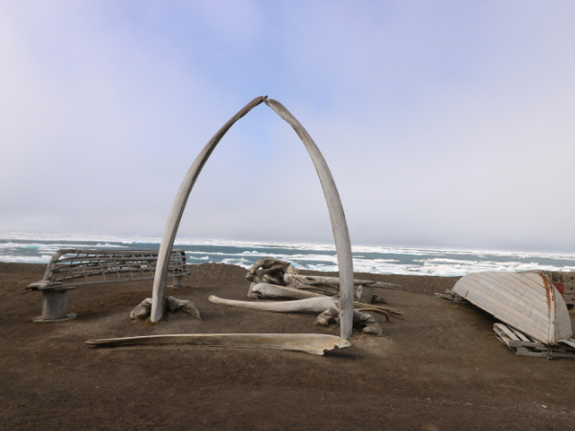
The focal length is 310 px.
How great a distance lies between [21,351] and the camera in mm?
5637

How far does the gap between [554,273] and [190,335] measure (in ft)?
39.2

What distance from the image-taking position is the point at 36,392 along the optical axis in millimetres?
3969

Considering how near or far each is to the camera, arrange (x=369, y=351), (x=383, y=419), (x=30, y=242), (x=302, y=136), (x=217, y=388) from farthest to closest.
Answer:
(x=30, y=242), (x=302, y=136), (x=369, y=351), (x=217, y=388), (x=383, y=419)

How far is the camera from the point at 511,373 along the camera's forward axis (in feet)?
16.6

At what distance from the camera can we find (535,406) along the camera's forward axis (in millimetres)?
3864

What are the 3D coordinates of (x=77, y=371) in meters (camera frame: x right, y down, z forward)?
(-3.16, 2.34, 4.74)

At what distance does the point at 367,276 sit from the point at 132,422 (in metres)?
15.6

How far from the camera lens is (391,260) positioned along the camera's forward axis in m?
51.1

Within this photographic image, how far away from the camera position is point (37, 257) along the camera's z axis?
33196mm

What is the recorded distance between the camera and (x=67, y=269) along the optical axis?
7962 millimetres

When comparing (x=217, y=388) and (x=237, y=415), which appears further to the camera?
(x=217, y=388)

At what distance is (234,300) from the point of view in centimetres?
919

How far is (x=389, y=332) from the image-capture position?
22.4ft

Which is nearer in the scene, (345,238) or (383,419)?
(383,419)

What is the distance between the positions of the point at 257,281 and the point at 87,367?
536cm

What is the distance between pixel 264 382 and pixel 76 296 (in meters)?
9.77

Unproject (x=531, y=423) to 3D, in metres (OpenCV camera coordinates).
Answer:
(2.63, 2.25, 3.38)

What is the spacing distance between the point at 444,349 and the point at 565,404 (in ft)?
7.38

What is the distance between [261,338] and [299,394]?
5.88 feet

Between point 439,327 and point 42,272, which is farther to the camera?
point 42,272

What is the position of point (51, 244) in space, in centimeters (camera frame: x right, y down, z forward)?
(-3992, 496, 5339)

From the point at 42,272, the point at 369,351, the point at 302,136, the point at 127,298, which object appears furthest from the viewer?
the point at 42,272
